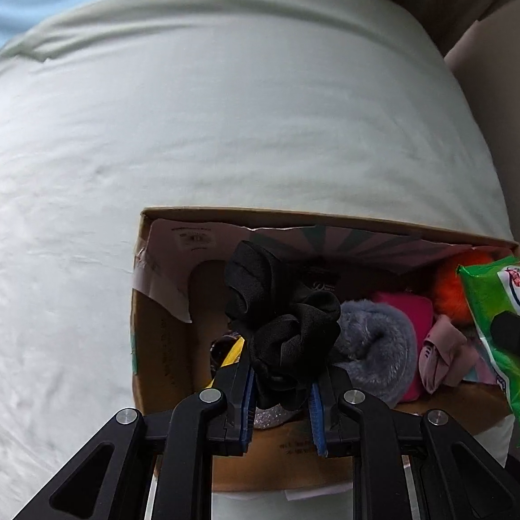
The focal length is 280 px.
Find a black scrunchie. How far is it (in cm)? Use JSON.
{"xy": [288, 326], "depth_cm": 9.0}
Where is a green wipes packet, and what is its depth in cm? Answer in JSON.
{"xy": [507, 284], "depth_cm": 10.1}
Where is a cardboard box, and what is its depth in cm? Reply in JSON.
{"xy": [171, 351], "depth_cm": 17.6}
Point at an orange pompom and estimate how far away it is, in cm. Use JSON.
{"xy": [448, 292], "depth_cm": 20.8}
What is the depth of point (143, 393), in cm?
13.2
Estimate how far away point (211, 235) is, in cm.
16.8
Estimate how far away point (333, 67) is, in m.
0.287
